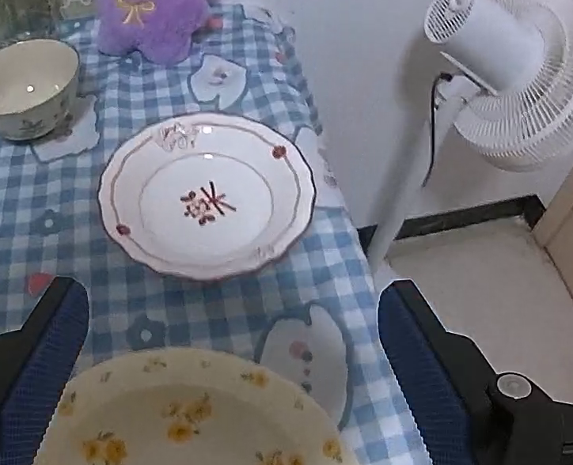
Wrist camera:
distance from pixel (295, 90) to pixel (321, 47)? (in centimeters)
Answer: 25.1 cm
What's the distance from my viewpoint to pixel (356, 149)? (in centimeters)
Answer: 94.4 cm
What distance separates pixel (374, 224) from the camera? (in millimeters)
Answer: 1197 mm
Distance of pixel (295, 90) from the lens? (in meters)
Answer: 0.516 m
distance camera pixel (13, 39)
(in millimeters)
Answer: 473 mm
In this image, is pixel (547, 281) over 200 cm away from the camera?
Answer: no
